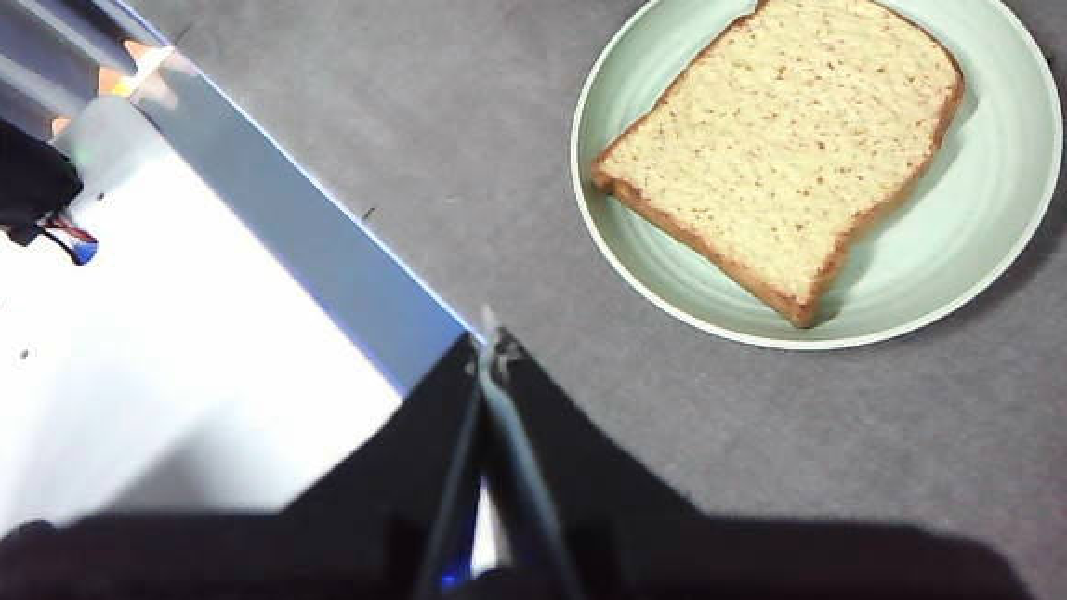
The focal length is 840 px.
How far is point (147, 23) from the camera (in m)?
0.59
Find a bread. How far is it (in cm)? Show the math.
Position in the image: (800, 127)
Edges: (697, 251), (878, 4)
Span in pixels = sqrt((878 - 697)^2 + (251 - 4)^2) = 306 px
Real span: about 14.1 cm
Depth = focal length * real span / span in pixels = 840 * 14.1 / 306 = 38.7 cm
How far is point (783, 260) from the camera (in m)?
0.34
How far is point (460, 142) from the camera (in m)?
0.45
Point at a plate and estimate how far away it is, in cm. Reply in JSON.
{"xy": [978, 203], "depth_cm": 34.6}
